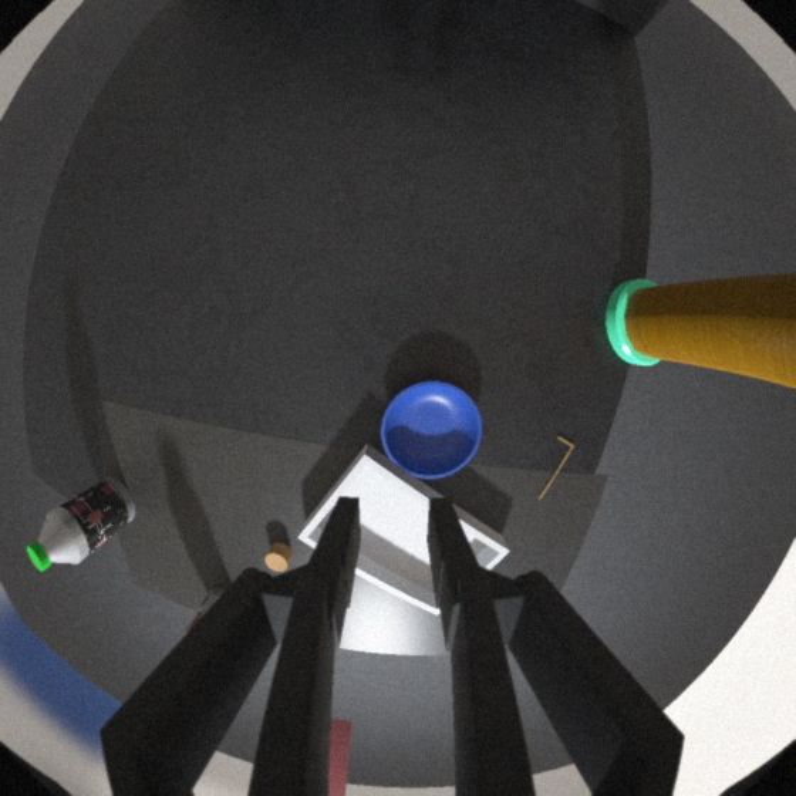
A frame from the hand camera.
Would a 310 millimetres advance of the TCP along its approach vector fall short of the cylinder?
no
Up or down from the gripper's aim in the wrist cam: how far to the tray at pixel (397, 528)?
down: 117 millimetres
How far do the fingertips need to slide left or right to match up with the bottle at pixel (83, 523)?
left: 343 millimetres
which closer to fingertip, the bowl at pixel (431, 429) or the hex key
the bowl
aligned with pixel (361, 482) within 30 millimetres?
no
Is the cylinder sitting left or right of the fingertips?
left
